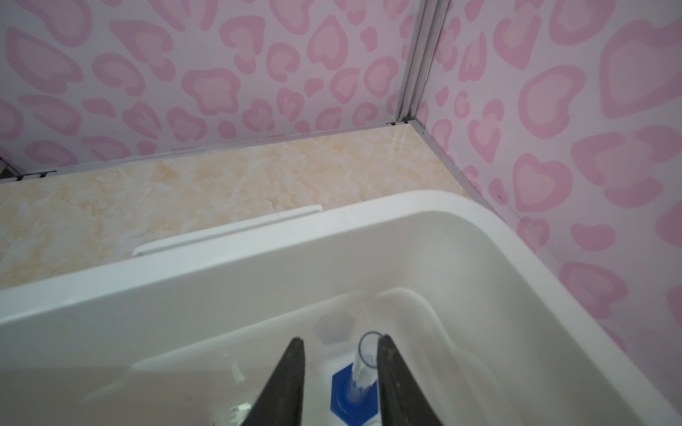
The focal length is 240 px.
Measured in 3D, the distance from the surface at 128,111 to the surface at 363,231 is 19.4 in.
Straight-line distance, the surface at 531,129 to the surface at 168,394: 16.8 in.
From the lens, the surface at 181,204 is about 12.9 in away.
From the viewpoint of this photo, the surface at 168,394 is 5.5 in away.
